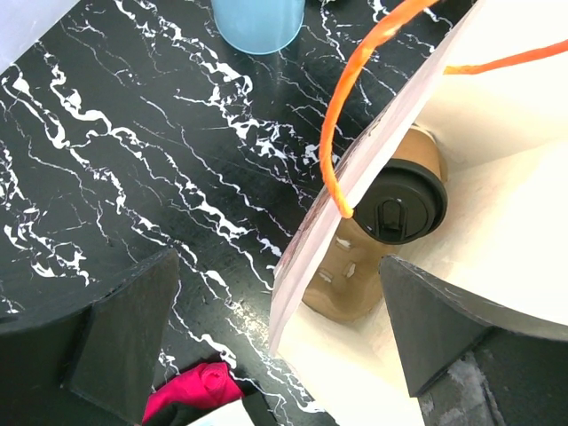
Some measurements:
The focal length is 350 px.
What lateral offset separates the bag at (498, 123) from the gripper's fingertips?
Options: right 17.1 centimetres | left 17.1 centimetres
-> right 17.1 centimetres
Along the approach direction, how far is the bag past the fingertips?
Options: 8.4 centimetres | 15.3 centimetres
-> 15.3 centimetres
